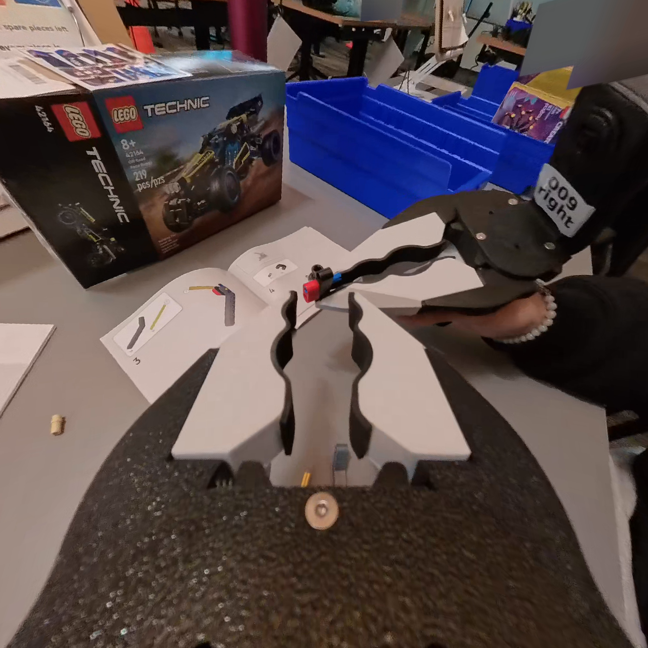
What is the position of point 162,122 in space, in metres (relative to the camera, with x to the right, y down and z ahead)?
(-0.128, -0.160, 0.216)

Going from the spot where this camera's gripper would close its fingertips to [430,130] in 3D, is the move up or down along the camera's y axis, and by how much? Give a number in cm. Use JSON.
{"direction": "up", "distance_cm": 32.4}

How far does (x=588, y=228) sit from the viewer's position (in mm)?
160

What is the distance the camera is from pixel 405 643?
3.7cm

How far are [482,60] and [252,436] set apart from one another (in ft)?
10.451

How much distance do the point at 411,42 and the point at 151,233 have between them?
227.08 inches

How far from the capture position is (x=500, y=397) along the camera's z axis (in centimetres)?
25.3

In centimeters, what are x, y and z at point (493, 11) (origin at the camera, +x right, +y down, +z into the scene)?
(249.0, -460.1, 400.0)

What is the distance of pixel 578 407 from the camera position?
260 mm

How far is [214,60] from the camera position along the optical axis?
25.1cm

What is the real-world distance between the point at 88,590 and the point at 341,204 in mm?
440

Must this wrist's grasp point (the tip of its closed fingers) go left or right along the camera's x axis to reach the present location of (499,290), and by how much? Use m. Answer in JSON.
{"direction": "right", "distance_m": 0.106}

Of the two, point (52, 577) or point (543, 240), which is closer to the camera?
point (52, 577)

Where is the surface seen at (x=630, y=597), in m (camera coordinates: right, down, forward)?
(0.233, 0.208, 0.207)

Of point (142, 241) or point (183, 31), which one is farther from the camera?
point (183, 31)

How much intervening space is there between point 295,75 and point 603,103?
380.0cm

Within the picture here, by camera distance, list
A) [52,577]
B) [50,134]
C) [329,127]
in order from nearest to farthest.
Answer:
[52,577] < [50,134] < [329,127]

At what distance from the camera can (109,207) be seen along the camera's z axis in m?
0.220

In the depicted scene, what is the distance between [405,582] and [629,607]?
1.047ft

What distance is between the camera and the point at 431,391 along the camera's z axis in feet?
0.260

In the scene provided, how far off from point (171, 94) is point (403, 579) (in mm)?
304

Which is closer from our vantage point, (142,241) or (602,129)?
(602,129)

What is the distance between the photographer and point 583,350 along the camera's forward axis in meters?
0.249

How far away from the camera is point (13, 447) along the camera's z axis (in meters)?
0.172

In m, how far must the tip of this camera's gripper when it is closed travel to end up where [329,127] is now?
0.348

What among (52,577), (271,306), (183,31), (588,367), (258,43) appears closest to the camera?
(52,577)

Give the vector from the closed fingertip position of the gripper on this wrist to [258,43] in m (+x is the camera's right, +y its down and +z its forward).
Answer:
(-0.107, -0.445, 0.292)
